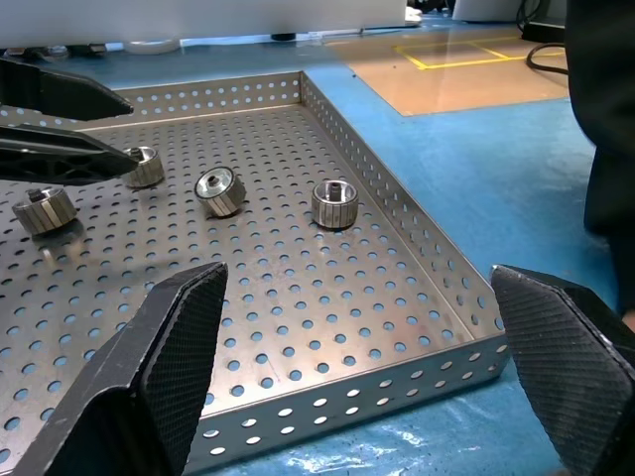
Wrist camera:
The metal roller at (x=333, y=198) — how wide is it in reality? I need it in mm. Just the number. -> 32
